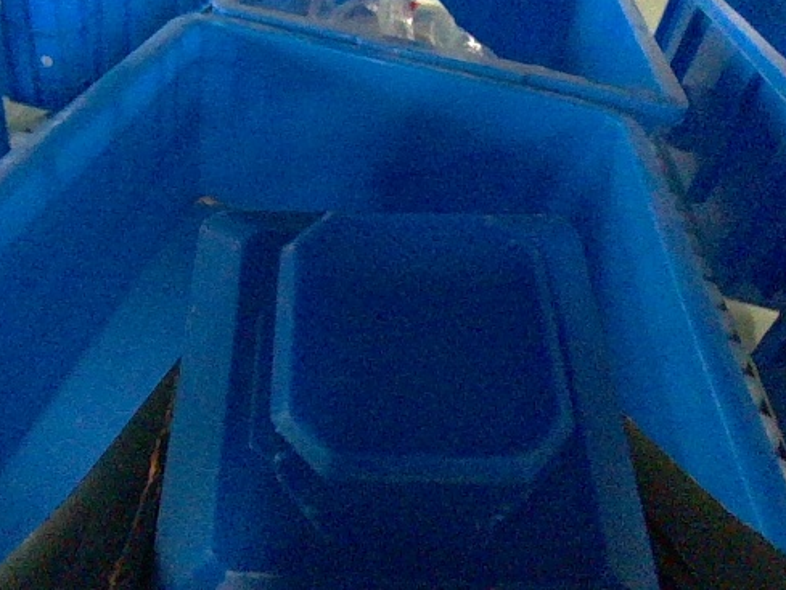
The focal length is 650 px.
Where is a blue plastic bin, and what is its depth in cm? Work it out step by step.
Position in the image: (407, 396)
Opposite edges: (177, 401), (614, 401)
Span in the image = 614 - 177 = 437 px
Real span ≈ 4.5 cm
Distance from the camera = focal length · real span / span in the image = 650 · 4.5 / 437 = 6.7 cm
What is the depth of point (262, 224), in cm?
7.3
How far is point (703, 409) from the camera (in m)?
0.247
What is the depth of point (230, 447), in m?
0.062
